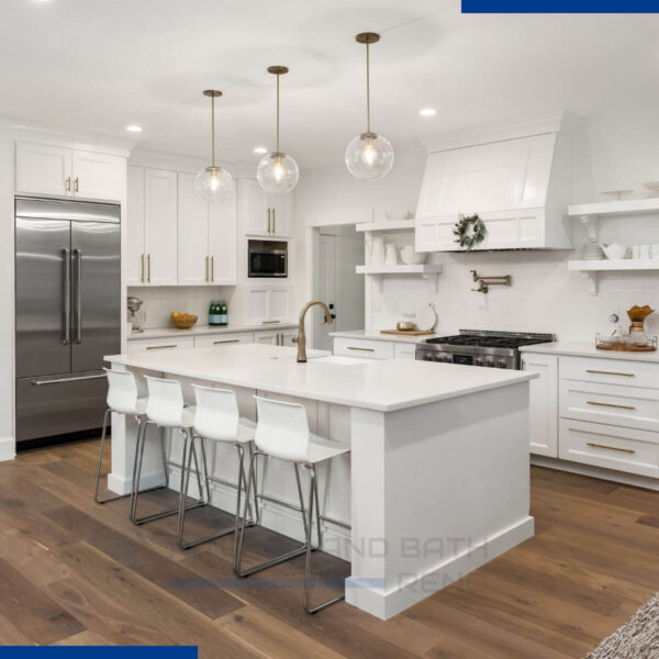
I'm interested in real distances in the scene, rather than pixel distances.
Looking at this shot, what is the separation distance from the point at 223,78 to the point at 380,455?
8.55ft

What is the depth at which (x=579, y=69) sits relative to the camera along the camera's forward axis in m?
3.87

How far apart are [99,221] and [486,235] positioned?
3231 mm

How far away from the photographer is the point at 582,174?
511 centimetres

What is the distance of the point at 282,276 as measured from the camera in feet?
24.1

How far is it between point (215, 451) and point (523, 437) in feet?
5.96

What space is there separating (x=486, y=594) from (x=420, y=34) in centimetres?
271

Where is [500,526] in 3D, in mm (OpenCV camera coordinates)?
(870, 1004, 3357)

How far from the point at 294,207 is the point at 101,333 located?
2.72 meters

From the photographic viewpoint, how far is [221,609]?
2771 millimetres

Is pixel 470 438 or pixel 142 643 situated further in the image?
pixel 470 438

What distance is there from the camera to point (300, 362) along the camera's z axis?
3908 mm

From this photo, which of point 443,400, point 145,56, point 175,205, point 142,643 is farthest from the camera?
point 175,205

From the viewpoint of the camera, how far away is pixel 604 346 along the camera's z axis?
4.67m

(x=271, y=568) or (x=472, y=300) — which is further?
(x=472, y=300)

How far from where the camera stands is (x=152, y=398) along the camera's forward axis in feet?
12.1

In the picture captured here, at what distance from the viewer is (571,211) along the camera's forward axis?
4.83m

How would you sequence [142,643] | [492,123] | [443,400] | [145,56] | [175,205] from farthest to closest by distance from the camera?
1. [175,205]
2. [492,123]
3. [145,56]
4. [443,400]
5. [142,643]

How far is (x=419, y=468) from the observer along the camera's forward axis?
2.88 m

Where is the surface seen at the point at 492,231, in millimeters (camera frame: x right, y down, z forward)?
(1272, -767, 5141)

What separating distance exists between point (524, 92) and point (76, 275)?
3740mm

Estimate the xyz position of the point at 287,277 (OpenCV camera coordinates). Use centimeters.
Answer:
(-47, -58, 739)
